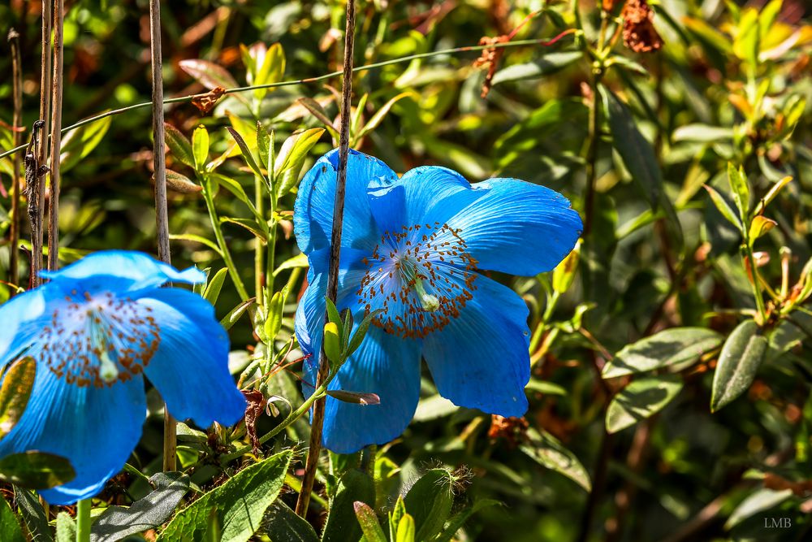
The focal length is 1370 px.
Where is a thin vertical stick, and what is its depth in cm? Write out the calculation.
Pixel: (15, 160)
Edge pixels: (15, 31), (15, 284)
Apparent size = 284 − 31 = 253 px
True size ≈ 8.2 cm
Depth = focal length × true size / apparent size = 1370 × 8.2 / 253 = 44.4 cm
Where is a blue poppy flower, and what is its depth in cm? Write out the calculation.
Pixel: (425, 287)
Edge pixels: (354, 450), (468, 184)
Apparent size = √((468 − 354)² + (450 − 184)²) = 289 px
True size ≈ 9.8 cm
Depth = focal length × true size / apparent size = 1370 × 9.8 / 289 = 46.5 cm
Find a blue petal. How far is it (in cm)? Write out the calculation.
Pixel: (126, 270)
Edge pixels: (41, 271), (204, 275)
Apparent size = √((204 − 41)² + (275 − 271)²) = 163 px
True size ≈ 4.4 cm
Depth = focal length × true size / apparent size = 1370 × 4.4 / 163 = 37.0 cm
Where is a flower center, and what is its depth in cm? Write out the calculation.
Pixel: (99, 339)
Edge pixels: (42, 347), (157, 332)
Apparent size = √((157 − 42)² + (347 − 332)²) = 116 px
True size ≈ 3.4 cm
Depth = focal length × true size / apparent size = 1370 × 3.4 / 116 = 40.2 cm
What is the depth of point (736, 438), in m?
0.755
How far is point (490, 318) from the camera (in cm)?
47.1
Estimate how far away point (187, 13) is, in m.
0.759
